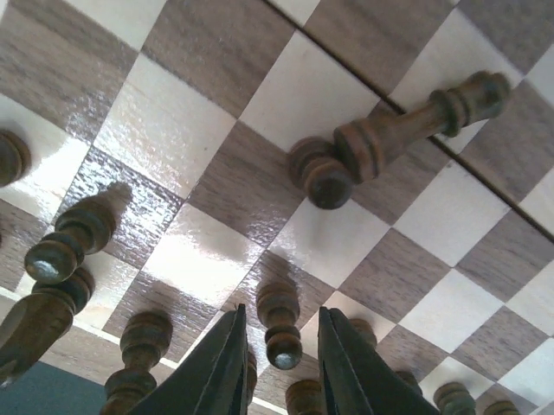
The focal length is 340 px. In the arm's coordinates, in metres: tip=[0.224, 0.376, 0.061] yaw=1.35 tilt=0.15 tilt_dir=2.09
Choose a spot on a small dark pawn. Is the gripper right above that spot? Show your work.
Small dark pawn: at (278, 304)
Going straight down, the gripper lands at: (276, 289)
Offset right in the image ≈ 0.000 m
Offset up in the image ≈ -0.004 m
Image right, in the arm's axes = (cos(yaw), sin(yaw)) = (cos(1.35), sin(1.35)) = (0.219, 0.976)
Image up, in the arm's axes = (-sin(yaw), cos(yaw)) = (-0.976, 0.219)
Move = offset right × image right + offset up × image up = 0.000 × (0.219, 0.976) + (-0.004) × (-0.976, 0.219) = (0.004, -0.001) m
Target = tip + move = (0.224, 0.376) + (0.004, -0.001) = (0.228, 0.375) m
Distance to move = √(0.004² + (-0.001)²) = 0.004 m
Lined up (within 0.02 m)? 0.004 < 0.02, so yes
